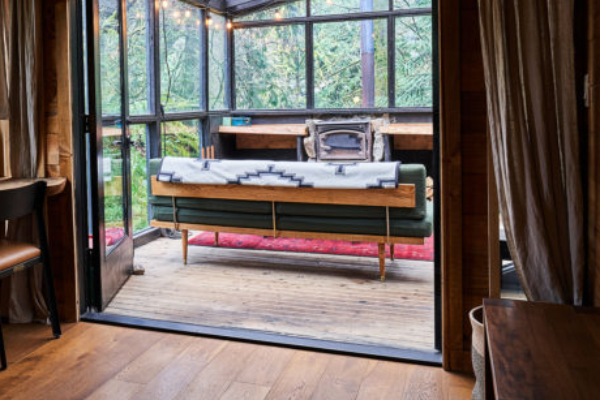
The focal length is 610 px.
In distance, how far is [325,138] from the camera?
7.66 metres

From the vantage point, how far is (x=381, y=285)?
442 cm

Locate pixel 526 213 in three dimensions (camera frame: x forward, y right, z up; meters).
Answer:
(2.64, 0.86, -0.03)

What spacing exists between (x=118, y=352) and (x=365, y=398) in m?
1.21

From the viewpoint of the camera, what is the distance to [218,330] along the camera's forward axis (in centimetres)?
337

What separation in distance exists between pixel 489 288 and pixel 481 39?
1.06 m

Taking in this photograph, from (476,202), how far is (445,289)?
417mm

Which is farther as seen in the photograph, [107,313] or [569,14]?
[107,313]

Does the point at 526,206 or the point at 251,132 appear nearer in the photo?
the point at 526,206

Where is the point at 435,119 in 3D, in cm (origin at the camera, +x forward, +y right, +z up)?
(297, 60, 39)

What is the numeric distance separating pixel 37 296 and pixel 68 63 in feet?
4.43

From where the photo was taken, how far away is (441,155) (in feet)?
9.54

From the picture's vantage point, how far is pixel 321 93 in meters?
8.48

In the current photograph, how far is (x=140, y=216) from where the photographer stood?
5.04 meters

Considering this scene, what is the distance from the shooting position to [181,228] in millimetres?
4870

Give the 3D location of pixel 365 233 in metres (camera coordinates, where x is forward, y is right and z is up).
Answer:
(4.51, 0.43, -0.22)

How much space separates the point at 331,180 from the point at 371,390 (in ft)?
6.13

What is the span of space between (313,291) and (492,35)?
2.20 metres

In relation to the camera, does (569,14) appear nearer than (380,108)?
Yes

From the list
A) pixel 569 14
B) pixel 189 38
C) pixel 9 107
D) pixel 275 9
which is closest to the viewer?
pixel 569 14

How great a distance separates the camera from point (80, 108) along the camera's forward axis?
3357 millimetres

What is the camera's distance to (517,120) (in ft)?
8.58

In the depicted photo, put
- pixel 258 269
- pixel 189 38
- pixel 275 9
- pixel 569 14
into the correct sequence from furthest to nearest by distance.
1. pixel 275 9
2. pixel 189 38
3. pixel 258 269
4. pixel 569 14
